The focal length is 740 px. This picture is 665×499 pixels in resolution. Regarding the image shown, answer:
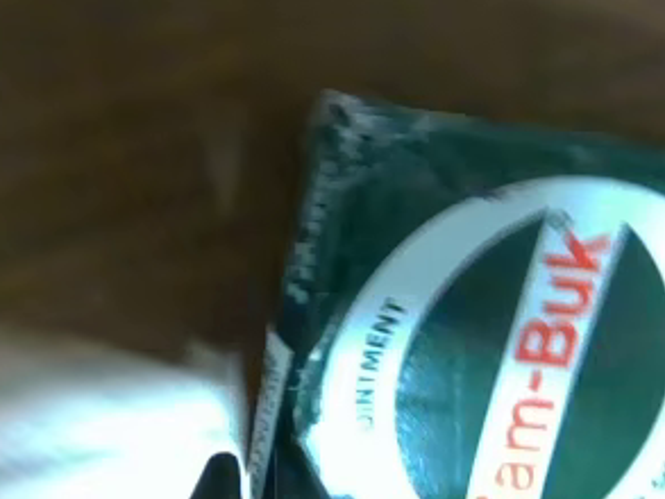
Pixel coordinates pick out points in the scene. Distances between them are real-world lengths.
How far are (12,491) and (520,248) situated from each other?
0.277 ft

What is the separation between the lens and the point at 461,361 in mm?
87

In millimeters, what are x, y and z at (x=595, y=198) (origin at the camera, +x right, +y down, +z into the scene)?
(29, -6, 86)

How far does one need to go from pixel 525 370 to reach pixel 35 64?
0.074 metres

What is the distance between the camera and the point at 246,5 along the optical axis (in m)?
0.100

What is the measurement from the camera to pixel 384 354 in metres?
0.085

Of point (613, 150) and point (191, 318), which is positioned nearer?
point (613, 150)

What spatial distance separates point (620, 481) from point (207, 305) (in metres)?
0.059

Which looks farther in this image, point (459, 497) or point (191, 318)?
point (191, 318)

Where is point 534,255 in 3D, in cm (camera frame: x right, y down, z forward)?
(2.2, 0.1, 8.6)

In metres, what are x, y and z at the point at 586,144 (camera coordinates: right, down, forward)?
(0.028, -0.012, 0.086)

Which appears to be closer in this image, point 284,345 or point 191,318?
point 284,345

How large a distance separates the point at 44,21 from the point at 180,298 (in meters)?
0.044

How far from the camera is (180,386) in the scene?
112 mm

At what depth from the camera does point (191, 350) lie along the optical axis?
0.365 ft

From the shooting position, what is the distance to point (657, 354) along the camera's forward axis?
0.091 metres

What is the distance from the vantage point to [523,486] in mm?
91

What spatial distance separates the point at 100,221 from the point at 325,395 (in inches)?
1.68

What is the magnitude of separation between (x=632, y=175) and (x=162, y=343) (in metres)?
0.067

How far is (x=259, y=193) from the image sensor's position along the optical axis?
0.108 m

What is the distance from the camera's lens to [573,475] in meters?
0.092
